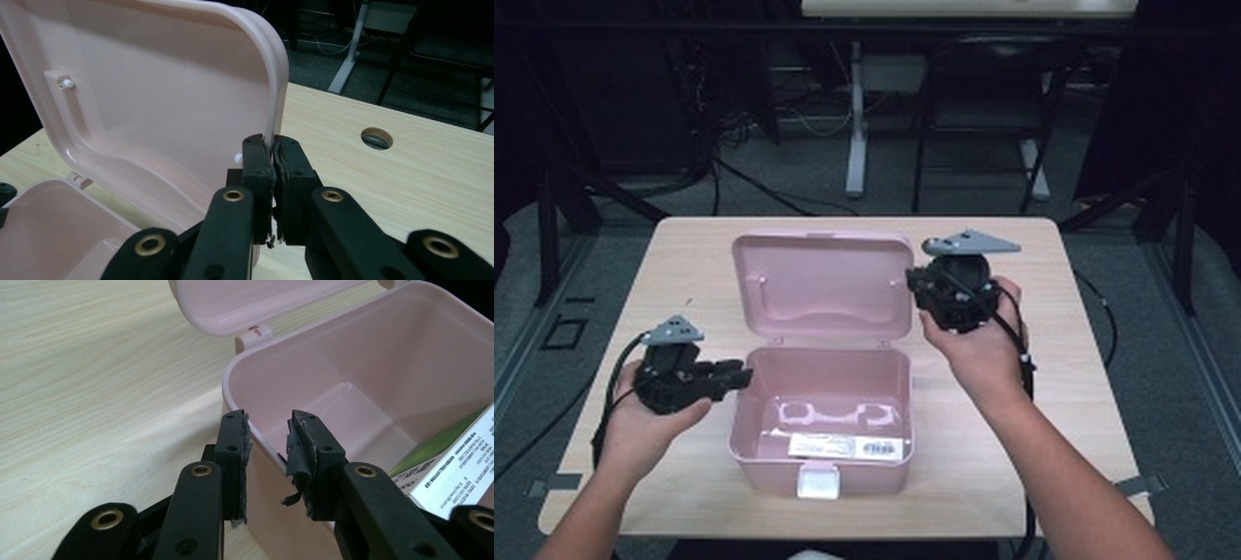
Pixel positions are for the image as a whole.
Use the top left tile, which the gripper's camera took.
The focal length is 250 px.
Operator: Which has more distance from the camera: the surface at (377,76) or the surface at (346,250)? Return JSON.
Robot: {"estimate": "surface at (377,76)"}
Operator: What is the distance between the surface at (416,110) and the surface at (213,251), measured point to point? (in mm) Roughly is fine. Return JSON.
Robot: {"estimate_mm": 1599}
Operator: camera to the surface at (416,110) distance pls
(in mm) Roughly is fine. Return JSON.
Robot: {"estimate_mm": 1348}
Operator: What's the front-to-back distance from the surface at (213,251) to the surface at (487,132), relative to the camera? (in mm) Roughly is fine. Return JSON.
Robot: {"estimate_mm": 1108}
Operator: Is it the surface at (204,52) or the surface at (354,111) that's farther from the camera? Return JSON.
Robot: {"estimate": "surface at (354,111)"}
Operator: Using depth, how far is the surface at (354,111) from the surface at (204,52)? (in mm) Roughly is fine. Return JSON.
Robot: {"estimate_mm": 391}
